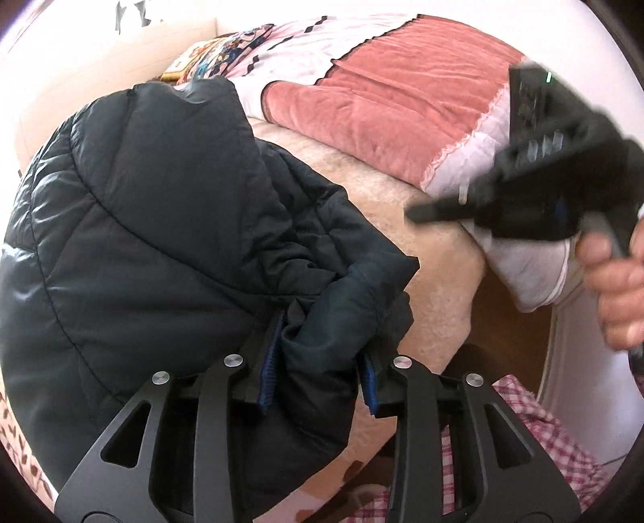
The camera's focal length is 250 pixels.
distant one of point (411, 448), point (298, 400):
Point (298, 400).
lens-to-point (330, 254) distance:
5.2 in.
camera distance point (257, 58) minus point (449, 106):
11.1 in.
